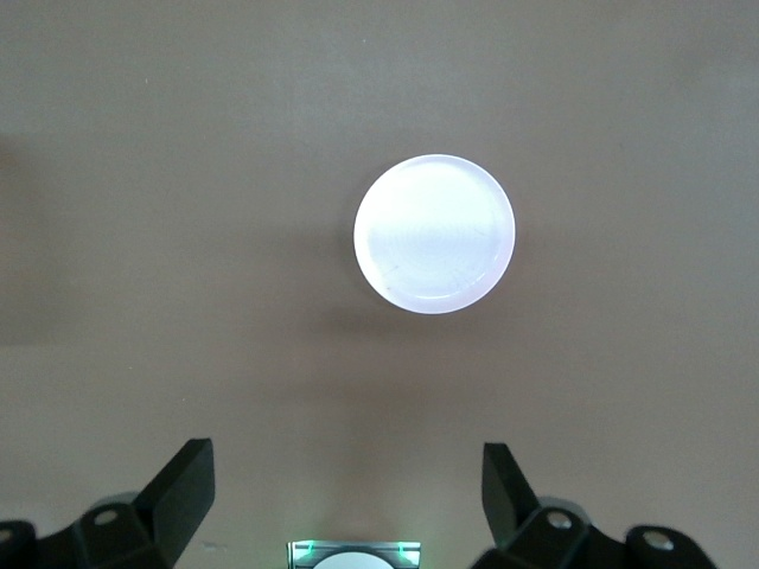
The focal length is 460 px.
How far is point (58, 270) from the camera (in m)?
0.557
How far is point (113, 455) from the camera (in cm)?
63.0
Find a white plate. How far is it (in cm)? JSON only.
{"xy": [435, 230], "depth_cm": 54.2}
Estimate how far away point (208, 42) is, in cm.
48.8
